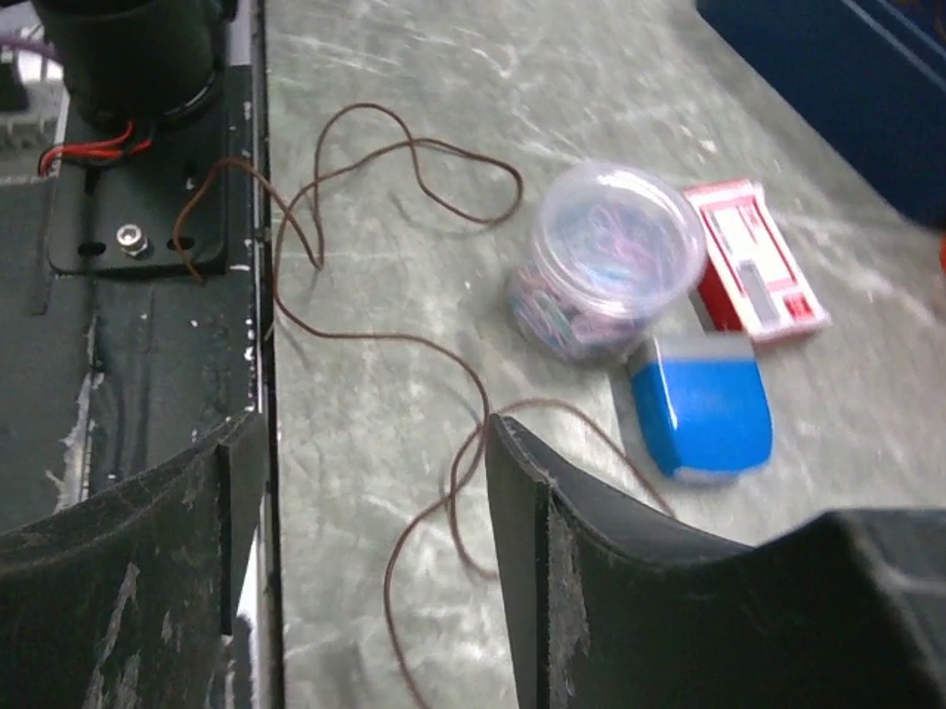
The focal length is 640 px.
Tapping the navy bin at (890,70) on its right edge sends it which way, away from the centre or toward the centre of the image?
toward the centre
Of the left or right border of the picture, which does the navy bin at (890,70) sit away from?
left
